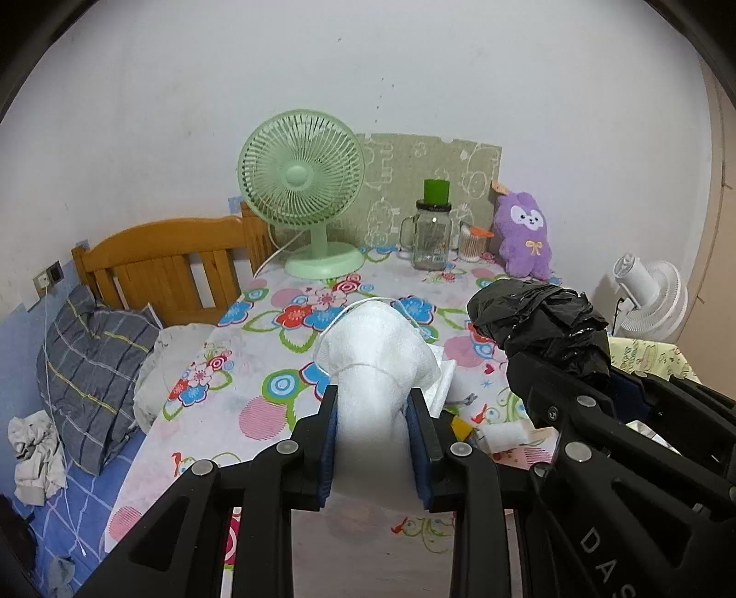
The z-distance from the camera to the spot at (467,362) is 0.357 m.
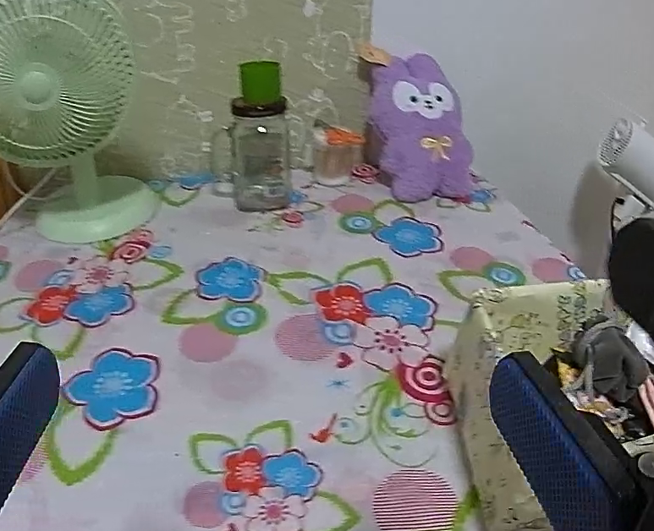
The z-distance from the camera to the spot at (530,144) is 0.883 m.
